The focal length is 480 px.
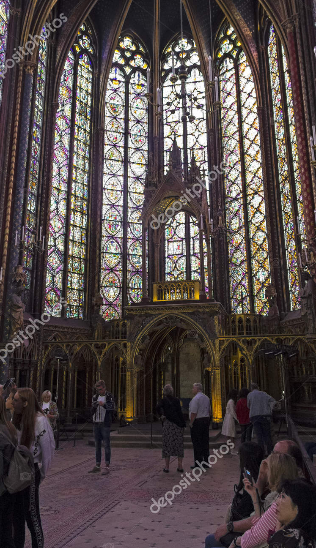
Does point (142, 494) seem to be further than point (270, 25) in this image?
No

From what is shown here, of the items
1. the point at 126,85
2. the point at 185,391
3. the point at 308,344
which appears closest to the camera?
the point at 308,344

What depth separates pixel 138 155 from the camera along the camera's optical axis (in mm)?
21815

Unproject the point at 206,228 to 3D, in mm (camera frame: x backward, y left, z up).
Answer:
(-15828, -1625, 1537)

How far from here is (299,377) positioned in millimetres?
14715

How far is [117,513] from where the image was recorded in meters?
5.69

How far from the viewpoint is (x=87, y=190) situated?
66.4 feet

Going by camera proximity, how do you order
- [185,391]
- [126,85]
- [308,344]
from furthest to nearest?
[126,85], [185,391], [308,344]

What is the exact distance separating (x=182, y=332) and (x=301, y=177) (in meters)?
7.21

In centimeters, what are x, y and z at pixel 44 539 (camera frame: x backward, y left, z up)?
(-474, 110, -257)

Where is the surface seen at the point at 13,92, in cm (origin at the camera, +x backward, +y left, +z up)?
(-1550, 480, 605)

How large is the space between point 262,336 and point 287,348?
2.79ft

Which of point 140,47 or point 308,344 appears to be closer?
point 308,344

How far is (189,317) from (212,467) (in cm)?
593

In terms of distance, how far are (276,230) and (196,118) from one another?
7.18m

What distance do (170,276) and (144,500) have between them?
46.7ft

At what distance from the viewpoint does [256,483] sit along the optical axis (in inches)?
143

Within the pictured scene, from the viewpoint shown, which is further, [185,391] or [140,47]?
[140,47]

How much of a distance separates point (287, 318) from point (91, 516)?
1223cm

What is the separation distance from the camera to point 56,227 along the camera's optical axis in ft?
60.7

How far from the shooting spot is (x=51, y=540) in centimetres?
469

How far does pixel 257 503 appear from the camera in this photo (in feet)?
10.6

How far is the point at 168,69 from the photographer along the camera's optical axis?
22.6 metres
